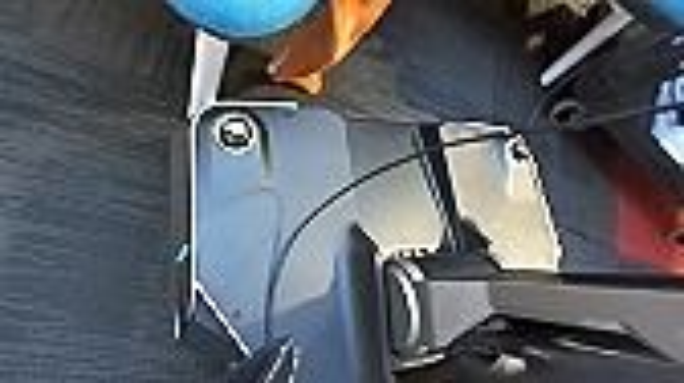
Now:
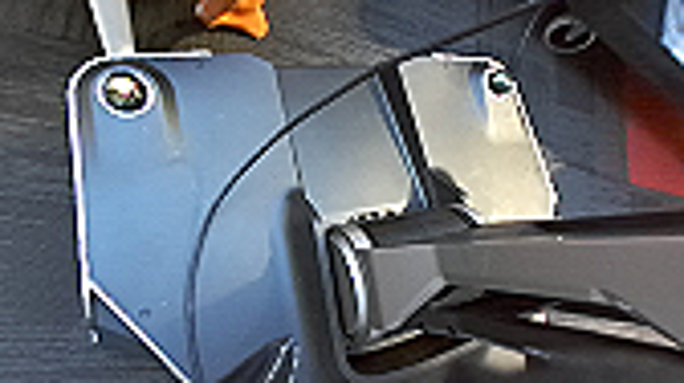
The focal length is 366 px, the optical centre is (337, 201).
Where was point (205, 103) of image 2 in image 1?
[291, 147]
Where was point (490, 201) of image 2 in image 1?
[506, 250]
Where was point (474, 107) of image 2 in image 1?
[497, 170]
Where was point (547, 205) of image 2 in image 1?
[552, 258]
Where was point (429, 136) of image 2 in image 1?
[461, 191]
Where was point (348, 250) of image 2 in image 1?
[405, 280]
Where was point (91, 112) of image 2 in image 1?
[208, 146]
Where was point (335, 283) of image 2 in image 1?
[388, 305]
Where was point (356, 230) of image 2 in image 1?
[410, 264]
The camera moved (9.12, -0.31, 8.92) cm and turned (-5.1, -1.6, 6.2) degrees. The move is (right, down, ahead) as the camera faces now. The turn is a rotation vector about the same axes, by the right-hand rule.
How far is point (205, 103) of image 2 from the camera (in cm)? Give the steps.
Match in image 1: (291, 147)
Lens distortion: small
Corrected for the turn = (291, 147) rotated by (5.1, 1.6, -6.2) degrees = (293, 118)
Parallax in x = 293 - 205 = 88 px
Pixels from centre = 293 - 337 = -44 px
Depth = (focal length * move right - pixels from centre * move ahead) / parallax = (366 * 9.12 - (-44) * 8.92) / 88 = (3337.92 - (-392.48)) / 88 = 3730.4 / 88 = 42.4 cm
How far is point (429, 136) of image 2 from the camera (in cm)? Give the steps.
Match in image 1: (461, 191)
Lens distortion: small
Corrected for the turn = (461, 191) rotated by (5.1, 1.6, -6.2) degrees = (470, 144)
Parallax in x = 470 - 429 = 41 px
Pixels from centre = 470 - 337 = 133 px
Depth = (focal length * move right - pixels from centre * move ahead) / parallax = (366 * 9.12 - 133 * 8.92) / 41 = (3337.92 - 1186.36) / 41 = 2151.56 / 41 = 52.5 cm
